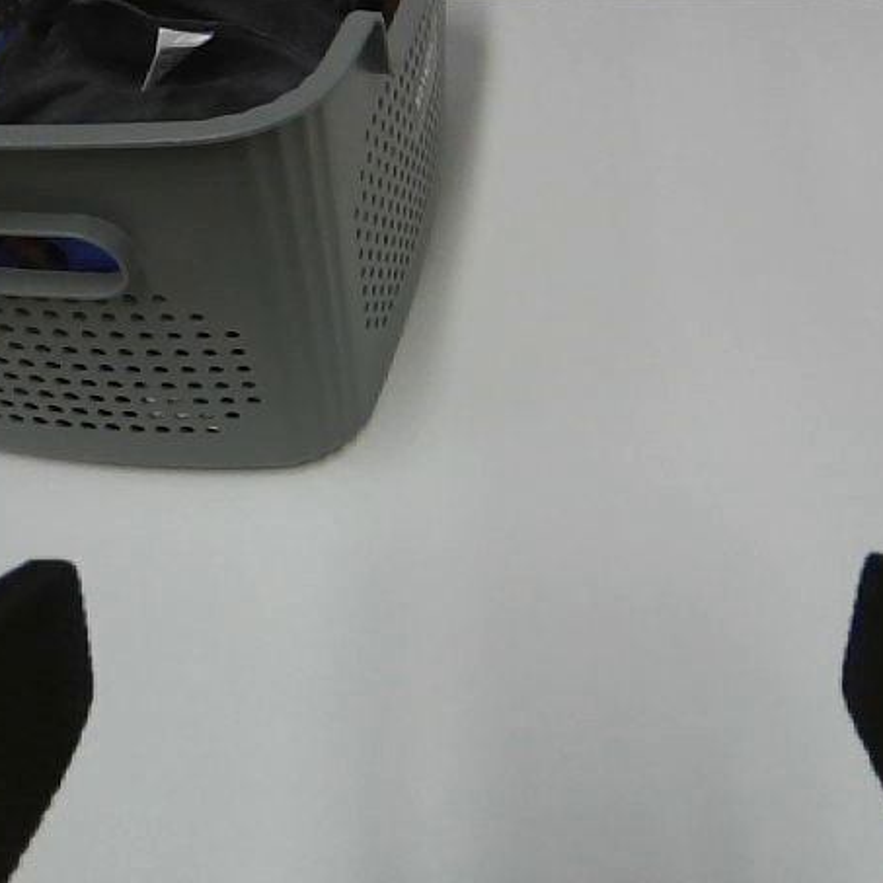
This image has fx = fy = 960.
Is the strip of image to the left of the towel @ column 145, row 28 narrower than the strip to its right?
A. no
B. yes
B
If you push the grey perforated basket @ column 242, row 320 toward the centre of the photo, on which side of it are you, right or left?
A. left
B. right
A
